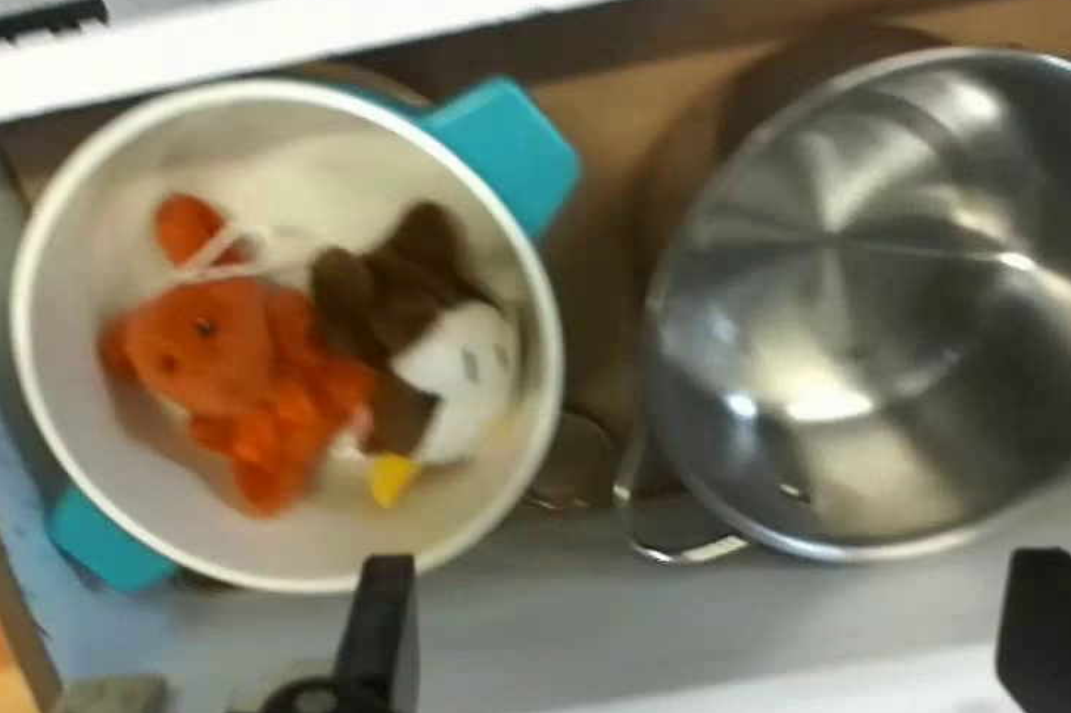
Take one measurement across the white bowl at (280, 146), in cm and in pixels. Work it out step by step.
Real size: about 12.7 cm
Edges: (13, 335), (560, 335)
Size in pixels = 560 - 13 = 547 px
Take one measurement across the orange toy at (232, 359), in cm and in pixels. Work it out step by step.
Real size: about 5.7 cm
Edges: (166, 292), (323, 450)
Size in pixels = sqrt((323 - 166)^2 + (450 - 292)^2) = 223 px
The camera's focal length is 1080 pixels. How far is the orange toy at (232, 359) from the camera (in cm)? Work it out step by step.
Distance from the camera = focal length * real size / size in pixels = 1080 * 5.7 / 223 = 27.6 cm
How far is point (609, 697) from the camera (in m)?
0.259
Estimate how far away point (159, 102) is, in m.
0.227
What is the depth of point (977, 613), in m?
0.266
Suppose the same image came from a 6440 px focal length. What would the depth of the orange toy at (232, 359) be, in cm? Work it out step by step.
Distance from the camera = focal length * real size / size in pixels = 6440 * 5.7 / 223 = 164.6 cm
